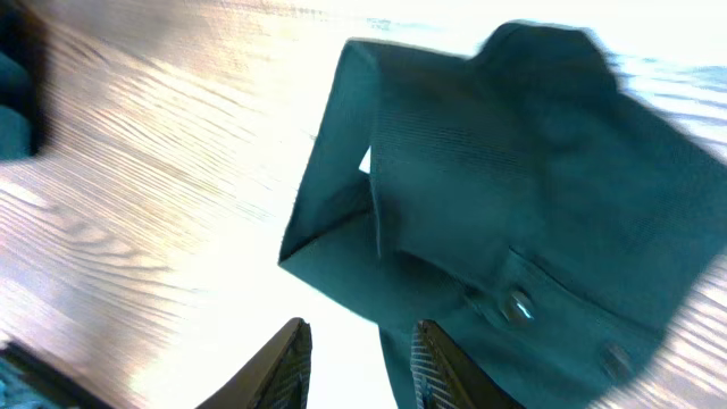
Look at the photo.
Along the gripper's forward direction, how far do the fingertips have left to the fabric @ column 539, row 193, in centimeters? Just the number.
12.1
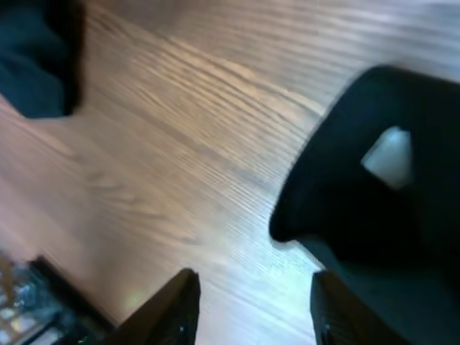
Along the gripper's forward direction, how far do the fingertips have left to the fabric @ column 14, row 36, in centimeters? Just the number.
25.4
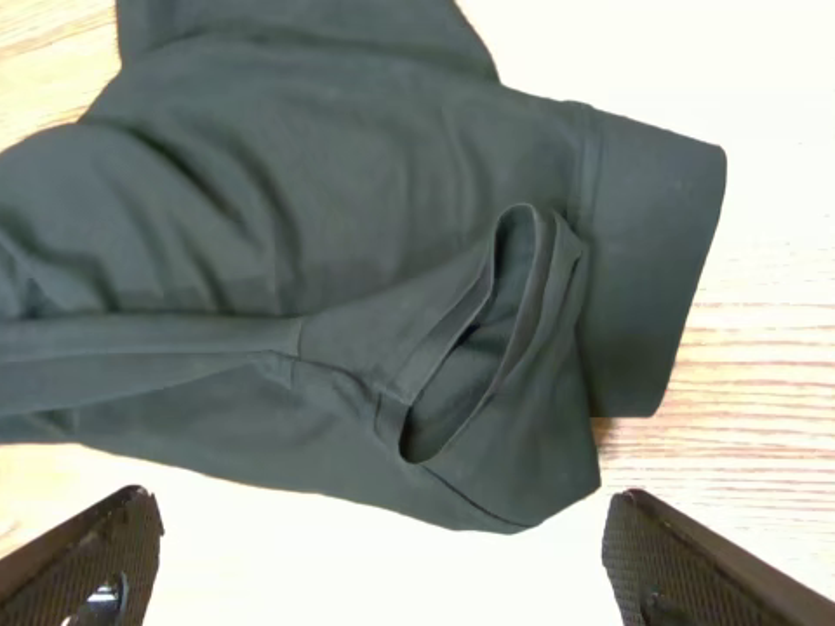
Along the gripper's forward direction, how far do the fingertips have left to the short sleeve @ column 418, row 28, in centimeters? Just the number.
26.0
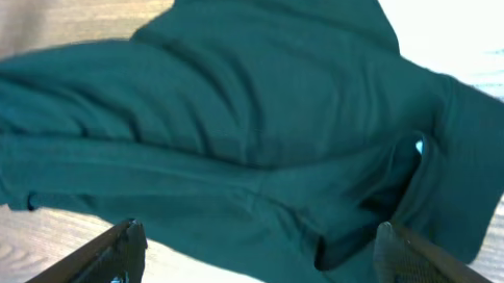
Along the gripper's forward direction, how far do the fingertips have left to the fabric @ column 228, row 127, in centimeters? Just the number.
24.3
